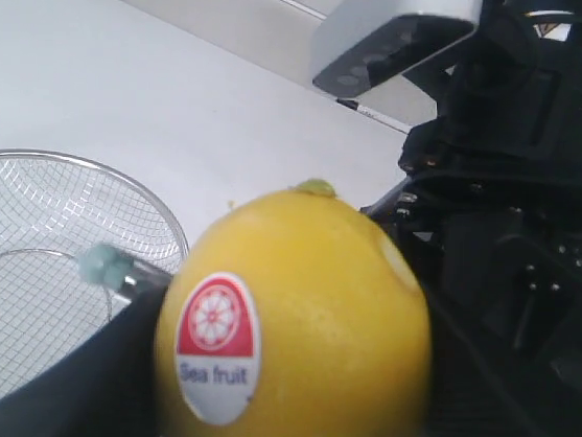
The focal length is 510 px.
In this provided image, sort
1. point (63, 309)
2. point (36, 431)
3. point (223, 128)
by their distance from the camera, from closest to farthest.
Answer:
point (36, 431) → point (63, 309) → point (223, 128)

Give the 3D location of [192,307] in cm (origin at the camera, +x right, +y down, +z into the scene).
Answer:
(-1.7, 1.5, 8.9)

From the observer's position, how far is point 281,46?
778 millimetres

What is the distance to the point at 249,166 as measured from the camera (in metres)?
0.553

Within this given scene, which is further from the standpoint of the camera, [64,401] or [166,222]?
[166,222]

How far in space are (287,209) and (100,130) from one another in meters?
0.471

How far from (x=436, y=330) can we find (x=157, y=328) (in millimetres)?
52

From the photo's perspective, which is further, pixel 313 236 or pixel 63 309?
pixel 63 309

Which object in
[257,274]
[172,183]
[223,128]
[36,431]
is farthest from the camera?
[223,128]

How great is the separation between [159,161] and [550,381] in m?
0.470

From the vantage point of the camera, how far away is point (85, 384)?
78 millimetres

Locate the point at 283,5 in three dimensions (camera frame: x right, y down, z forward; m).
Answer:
(-0.011, -0.311, 0.736)

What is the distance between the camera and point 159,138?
539 mm

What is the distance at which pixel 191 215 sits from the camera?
46.9 cm

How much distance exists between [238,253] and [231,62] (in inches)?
26.69

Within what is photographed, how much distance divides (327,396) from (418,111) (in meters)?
0.773

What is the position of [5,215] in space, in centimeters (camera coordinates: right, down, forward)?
(-20.1, -0.2, 36.5)

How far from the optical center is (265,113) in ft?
2.124

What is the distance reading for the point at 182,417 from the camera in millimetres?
88

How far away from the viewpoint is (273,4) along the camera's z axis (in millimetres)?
743

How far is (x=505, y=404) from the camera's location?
0.242ft

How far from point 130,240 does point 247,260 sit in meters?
0.311

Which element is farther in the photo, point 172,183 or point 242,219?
point 172,183
